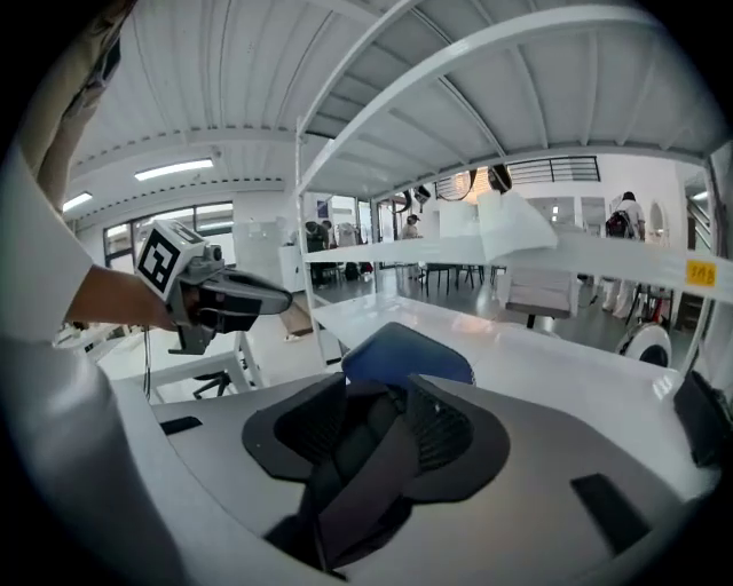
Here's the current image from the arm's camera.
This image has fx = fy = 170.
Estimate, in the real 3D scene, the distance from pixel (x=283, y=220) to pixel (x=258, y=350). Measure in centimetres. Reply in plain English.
In the real scene, pixel (x=283, y=220) and pixel (x=258, y=350) are separated by 307 centimetres, point to point.

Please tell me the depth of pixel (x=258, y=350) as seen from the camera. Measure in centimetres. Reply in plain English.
In this image, the depth of pixel (x=258, y=350) is roughly 193 centimetres.

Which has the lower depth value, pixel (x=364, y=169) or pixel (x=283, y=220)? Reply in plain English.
The nearer to the camera, of pixel (x=364, y=169) and pixel (x=283, y=220), is pixel (x=364, y=169).

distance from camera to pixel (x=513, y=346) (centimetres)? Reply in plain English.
In this image, the depth of pixel (x=513, y=346) is roughly 57 centimetres.

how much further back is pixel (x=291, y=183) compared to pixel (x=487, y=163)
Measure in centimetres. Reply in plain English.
The front-to-back separation from pixel (x=487, y=163) back to pixel (x=291, y=183) is 293 centimetres.

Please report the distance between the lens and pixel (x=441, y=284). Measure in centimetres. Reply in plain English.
The distance from the camera to pixel (x=441, y=284) is 335 centimetres.

